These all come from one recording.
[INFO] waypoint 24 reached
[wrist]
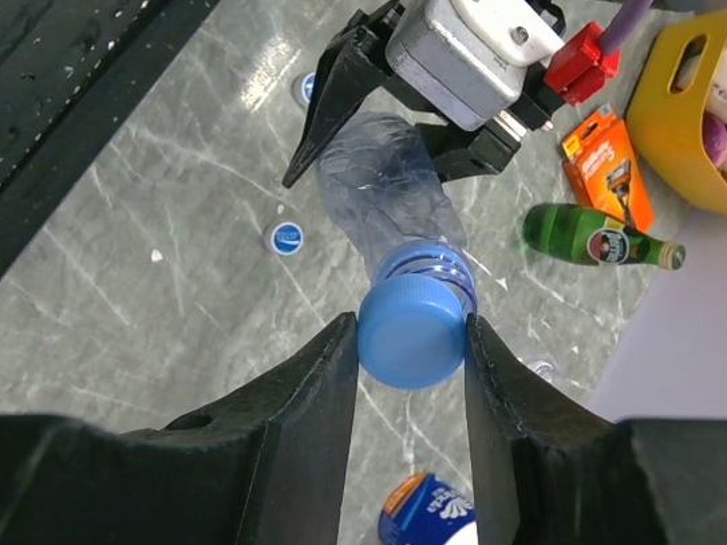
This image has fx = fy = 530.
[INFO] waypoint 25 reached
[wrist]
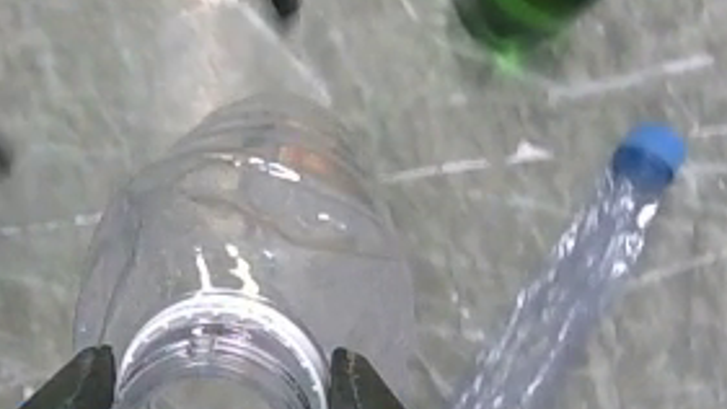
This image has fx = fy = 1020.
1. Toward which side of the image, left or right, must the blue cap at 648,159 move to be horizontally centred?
left
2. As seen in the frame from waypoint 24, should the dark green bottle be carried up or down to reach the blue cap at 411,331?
down
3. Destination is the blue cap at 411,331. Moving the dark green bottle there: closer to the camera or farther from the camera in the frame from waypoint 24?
closer
